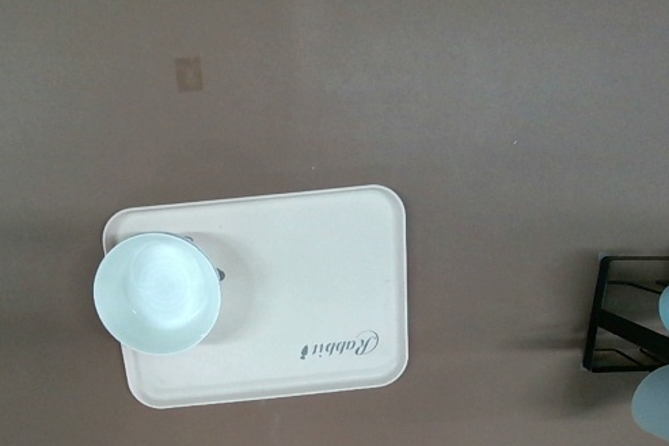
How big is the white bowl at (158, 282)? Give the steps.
Real size ≈ 12.0 cm
Opposite edges: (94, 293), (220, 293)
Size in pixels = 220 − 94 = 126 px
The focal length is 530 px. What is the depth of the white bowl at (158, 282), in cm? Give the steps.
Distance = focal length × real size ÷ size in pixels = 530 × 12.0 ÷ 126 = 50.5 cm
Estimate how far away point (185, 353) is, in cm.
57.3
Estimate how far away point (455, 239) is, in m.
0.549
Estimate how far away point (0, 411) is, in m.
0.588
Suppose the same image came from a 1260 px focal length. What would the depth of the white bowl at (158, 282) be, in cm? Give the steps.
Distance = focal length × real size ÷ size in pixels = 1260 × 12.0 ÷ 126 = 120.0 cm
